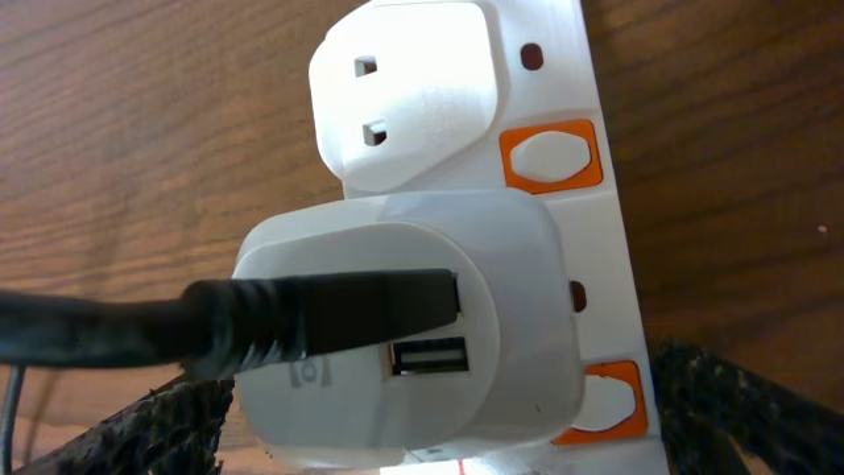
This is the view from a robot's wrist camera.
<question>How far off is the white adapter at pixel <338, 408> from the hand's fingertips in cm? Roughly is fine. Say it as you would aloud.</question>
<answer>Three centimetres.</answer>
